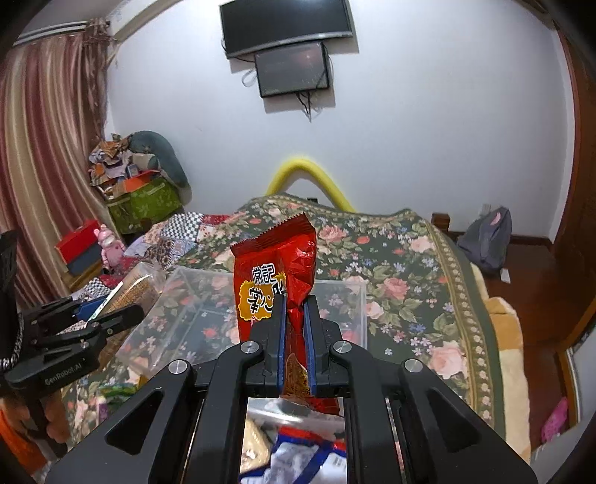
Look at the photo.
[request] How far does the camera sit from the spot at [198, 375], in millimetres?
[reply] 66 mm
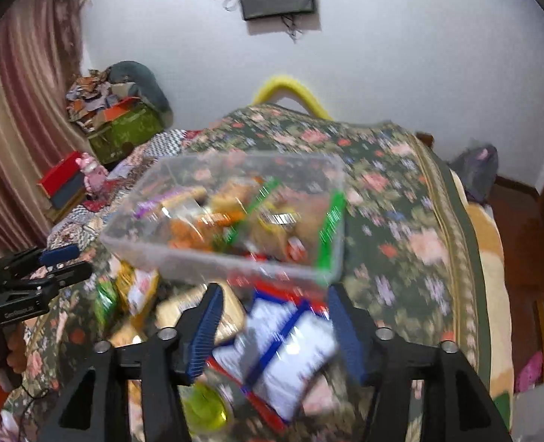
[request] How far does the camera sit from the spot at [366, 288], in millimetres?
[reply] 192 mm
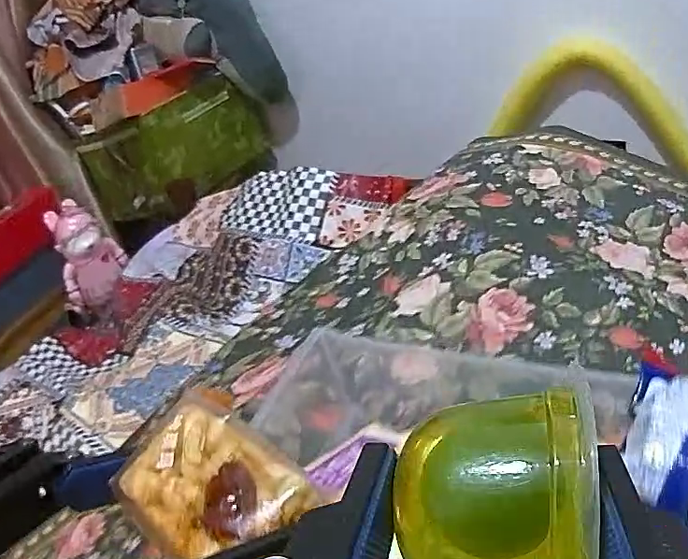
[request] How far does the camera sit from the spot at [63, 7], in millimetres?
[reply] 1425 mm
